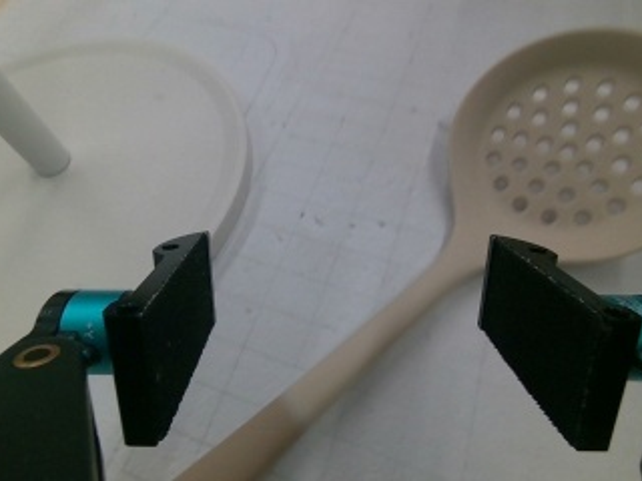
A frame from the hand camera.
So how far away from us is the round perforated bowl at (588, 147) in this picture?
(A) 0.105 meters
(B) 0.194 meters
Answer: (B) 0.194 meters
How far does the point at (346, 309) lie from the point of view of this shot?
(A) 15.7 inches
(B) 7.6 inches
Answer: (B) 7.6 inches
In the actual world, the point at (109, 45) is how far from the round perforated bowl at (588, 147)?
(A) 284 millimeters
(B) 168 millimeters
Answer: (A) 284 millimeters
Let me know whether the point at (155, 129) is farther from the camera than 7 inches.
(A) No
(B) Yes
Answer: (B) Yes
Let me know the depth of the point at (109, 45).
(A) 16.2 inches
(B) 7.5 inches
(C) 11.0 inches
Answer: (C) 11.0 inches
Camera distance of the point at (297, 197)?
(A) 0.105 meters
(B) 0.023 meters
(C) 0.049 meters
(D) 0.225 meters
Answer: (D) 0.225 meters
